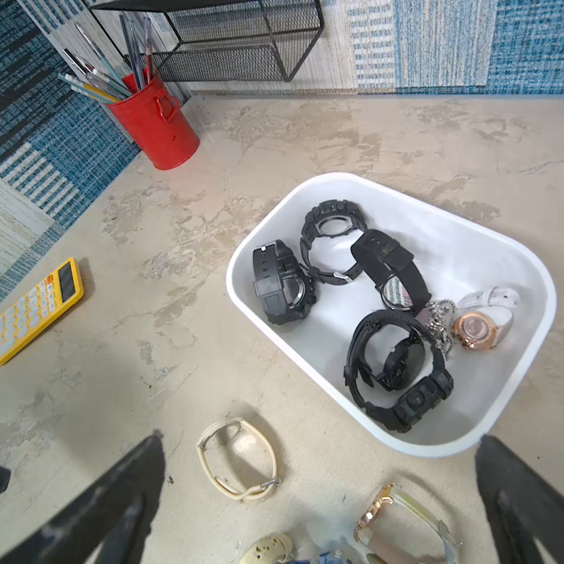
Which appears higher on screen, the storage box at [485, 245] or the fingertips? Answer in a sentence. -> The storage box at [485, 245] is higher in the shot.
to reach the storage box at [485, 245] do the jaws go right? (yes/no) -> Yes.
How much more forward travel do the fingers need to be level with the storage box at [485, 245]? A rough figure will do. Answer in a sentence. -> In the pointing direction, the distance still to close between the jaws and the storage box at [485, 245] is 7 in.
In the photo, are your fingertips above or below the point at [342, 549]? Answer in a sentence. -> In the photo, the fingertips are above the point at [342, 549].
